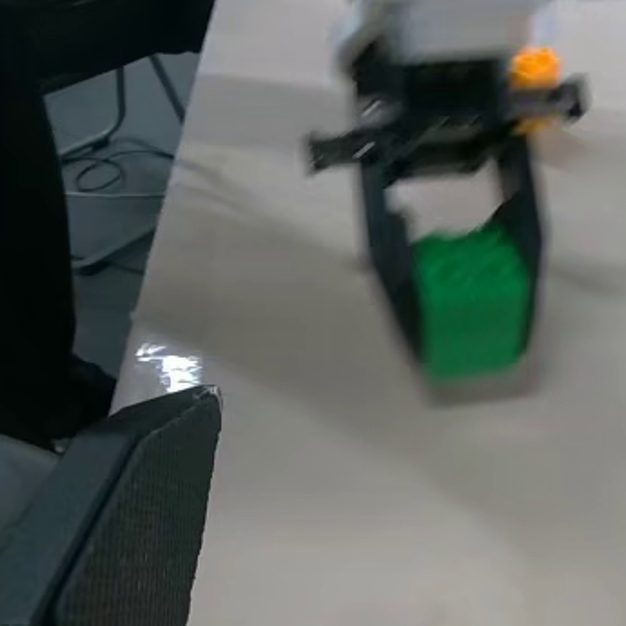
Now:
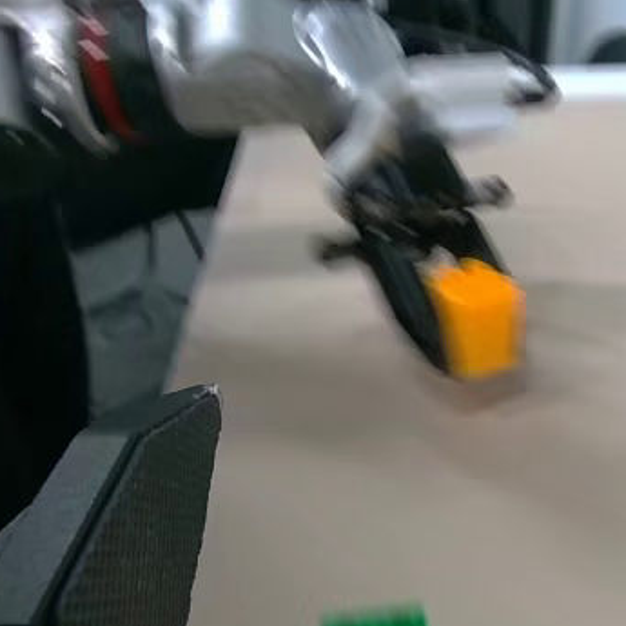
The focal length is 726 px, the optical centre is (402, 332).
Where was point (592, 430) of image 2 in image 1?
[591, 247]
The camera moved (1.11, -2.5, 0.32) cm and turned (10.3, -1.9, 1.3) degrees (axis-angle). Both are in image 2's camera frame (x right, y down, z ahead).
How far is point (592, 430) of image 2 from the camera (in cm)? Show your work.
In image 1: (591, 247)
Lens distortion: small
Without the rotation = (591, 247) rotated by (-10.3, 1.9, -1.3) degrees = (615, 373)
Parallax in y = 373 - 430 = -57 px
Pixels from centre = 373 - 332 = 41 px
Depth = (focal length * move down - pixels from centre * move ahead) / parallax = (726 * (-2.5) - 41 * 0.32) / (-57) = (-1815 - 13.12) / (-57) = -1828.12 / (-57) = 32.1 cm
